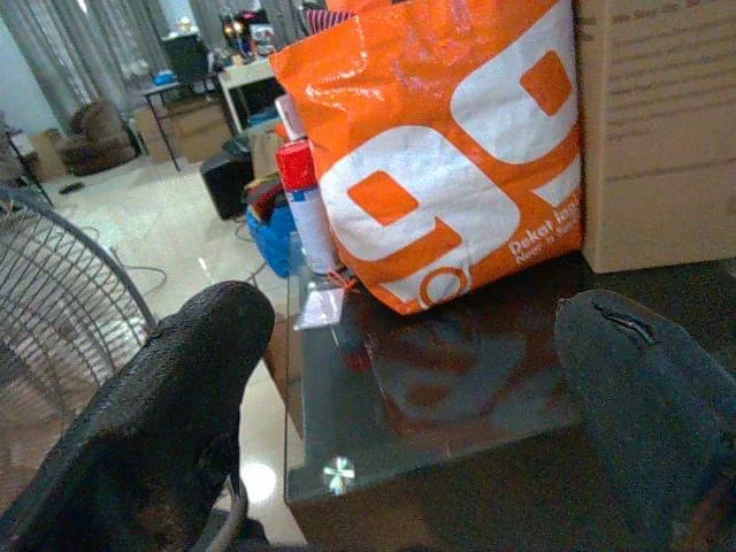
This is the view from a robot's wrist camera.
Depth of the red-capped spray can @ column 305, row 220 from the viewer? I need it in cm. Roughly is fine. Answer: about 63 cm
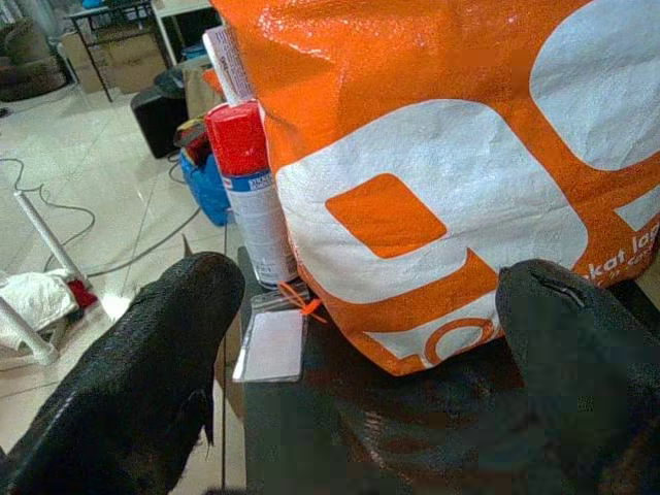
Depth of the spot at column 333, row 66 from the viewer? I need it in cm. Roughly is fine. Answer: about 22 cm
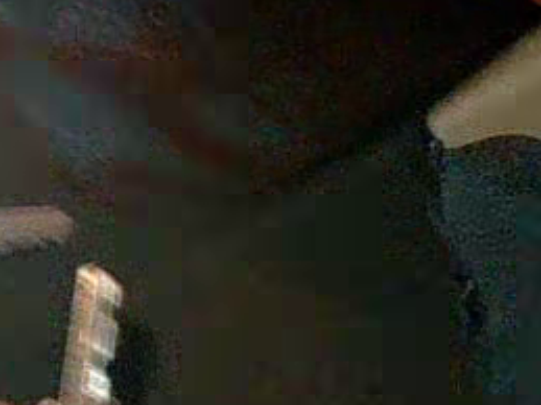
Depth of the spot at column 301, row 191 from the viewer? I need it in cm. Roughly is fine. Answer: about 18 cm
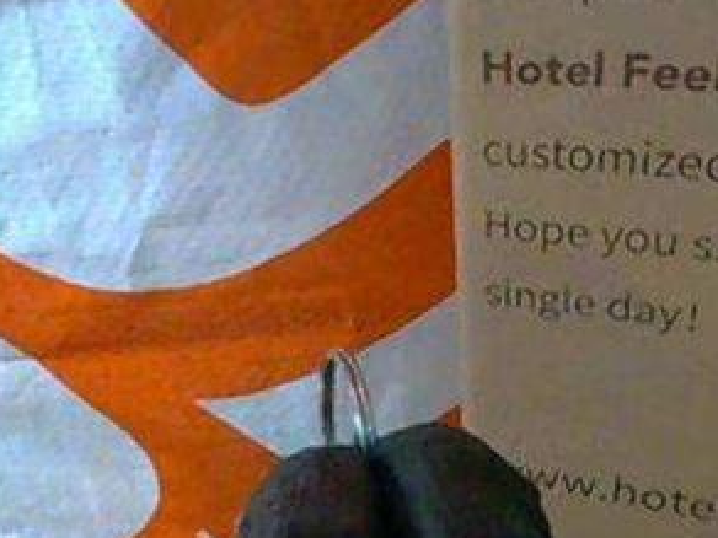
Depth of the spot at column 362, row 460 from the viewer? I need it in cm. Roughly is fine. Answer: about 9 cm
